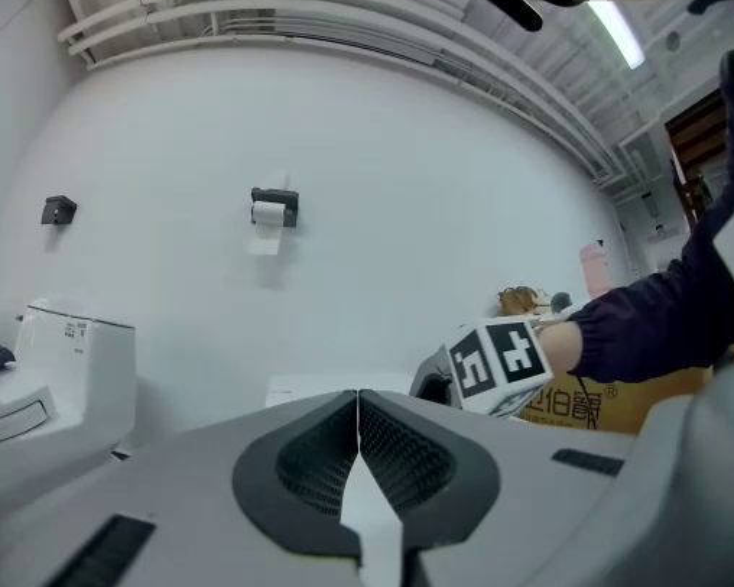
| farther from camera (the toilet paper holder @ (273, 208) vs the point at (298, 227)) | point at (298, 227) |
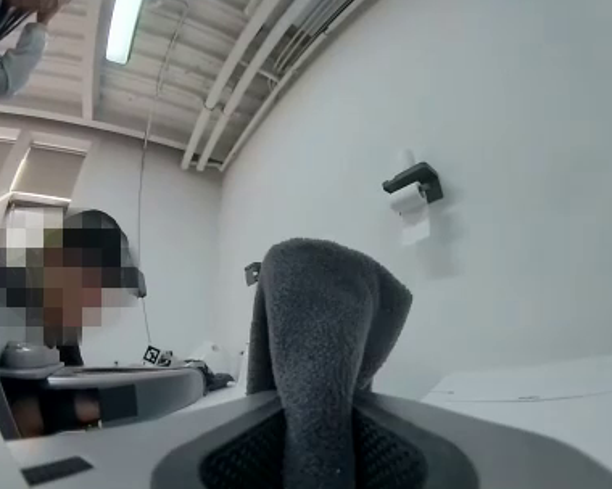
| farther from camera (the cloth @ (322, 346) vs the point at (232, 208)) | point at (232, 208) |
